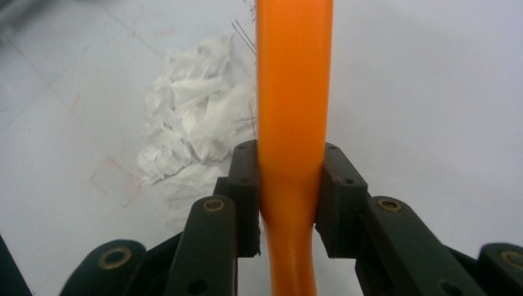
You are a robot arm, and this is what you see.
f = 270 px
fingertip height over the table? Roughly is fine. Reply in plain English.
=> To bring its tips level with the table, the hand must descend 7 cm.
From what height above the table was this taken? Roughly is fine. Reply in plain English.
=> The camera is 18 cm above the table.
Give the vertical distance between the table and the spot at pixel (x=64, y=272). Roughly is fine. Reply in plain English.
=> The spot at pixel (x=64, y=272) is 0 cm above the table.
